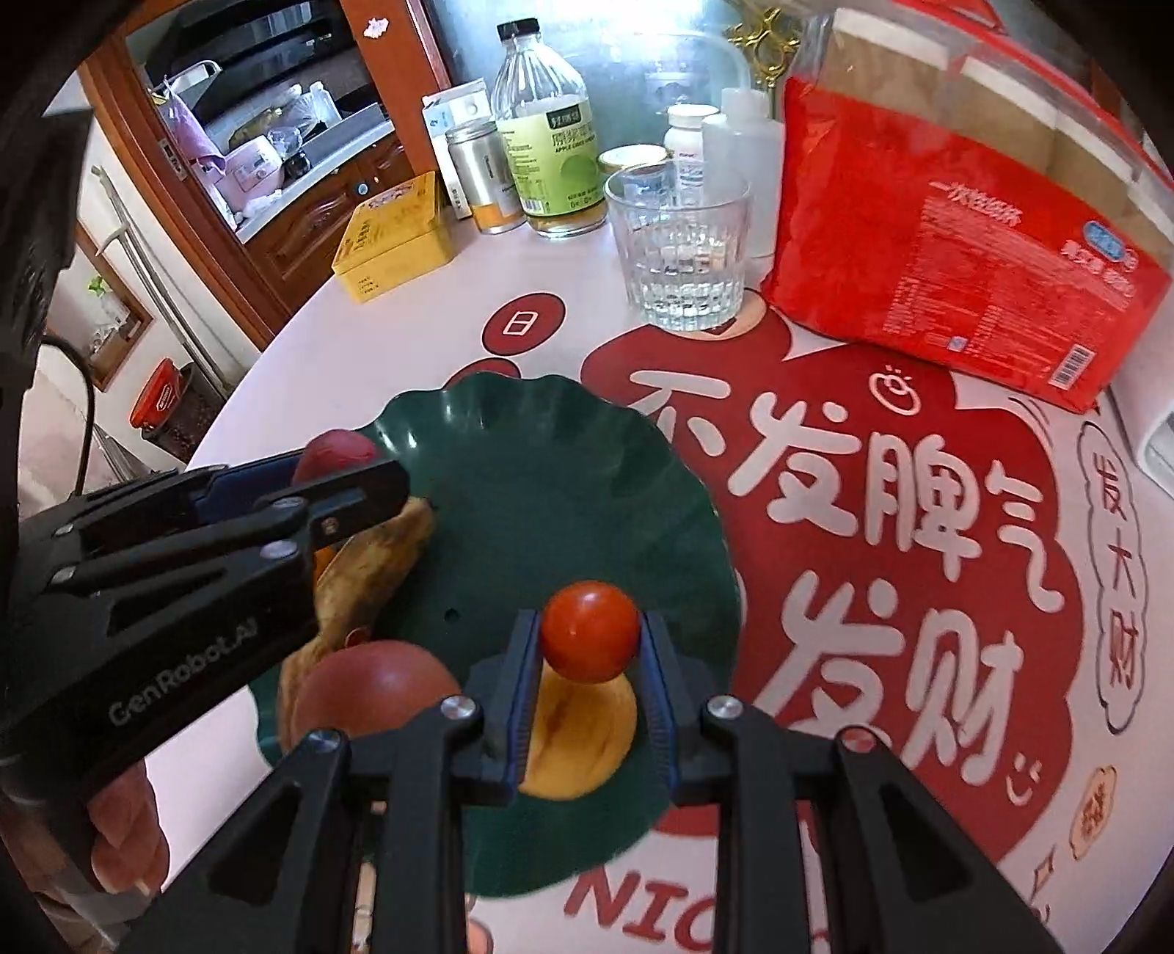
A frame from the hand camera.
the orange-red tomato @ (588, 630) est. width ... 0.026 meters
